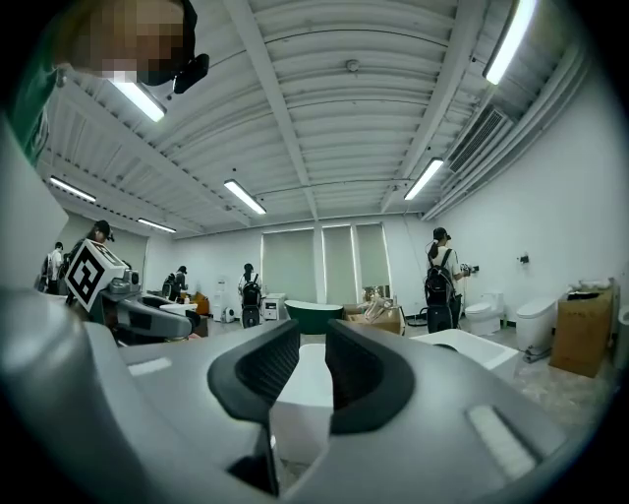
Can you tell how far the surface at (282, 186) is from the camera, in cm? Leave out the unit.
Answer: 270.3
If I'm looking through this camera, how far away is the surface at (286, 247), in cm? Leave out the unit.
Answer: 408.2
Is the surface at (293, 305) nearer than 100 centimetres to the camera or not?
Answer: no
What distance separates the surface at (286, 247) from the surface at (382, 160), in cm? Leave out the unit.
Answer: 306.7
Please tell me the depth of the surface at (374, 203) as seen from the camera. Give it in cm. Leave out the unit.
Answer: 349.2
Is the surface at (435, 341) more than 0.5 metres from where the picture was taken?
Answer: yes
